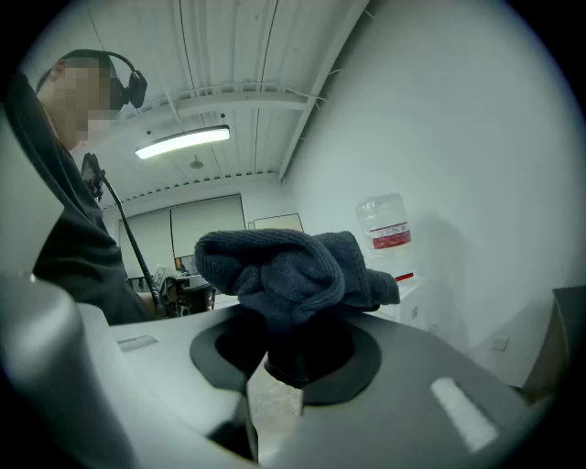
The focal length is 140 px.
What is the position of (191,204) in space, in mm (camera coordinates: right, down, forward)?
(-2447, -685, 3037)

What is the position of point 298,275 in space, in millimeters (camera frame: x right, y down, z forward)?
(6, 24, 73)

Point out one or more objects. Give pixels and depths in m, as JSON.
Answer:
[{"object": "cloth", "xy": [287, 267], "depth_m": 0.074}]

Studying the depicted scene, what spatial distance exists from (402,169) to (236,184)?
3.27 metres

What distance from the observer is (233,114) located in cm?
147.9

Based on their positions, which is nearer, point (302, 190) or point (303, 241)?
point (303, 241)

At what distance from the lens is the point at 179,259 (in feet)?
9.02

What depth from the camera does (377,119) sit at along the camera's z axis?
79.5 centimetres

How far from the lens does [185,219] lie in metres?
2.94

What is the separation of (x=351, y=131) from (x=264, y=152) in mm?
1875

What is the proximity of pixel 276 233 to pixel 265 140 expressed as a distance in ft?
8.80

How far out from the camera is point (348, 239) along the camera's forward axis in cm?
8.4

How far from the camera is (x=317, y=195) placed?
2.03m

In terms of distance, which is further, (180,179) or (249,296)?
(180,179)

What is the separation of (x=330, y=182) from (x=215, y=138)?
155.9 centimetres

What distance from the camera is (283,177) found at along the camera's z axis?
3411 mm

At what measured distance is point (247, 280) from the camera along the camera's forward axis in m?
0.08

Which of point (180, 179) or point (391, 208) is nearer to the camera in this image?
point (391, 208)
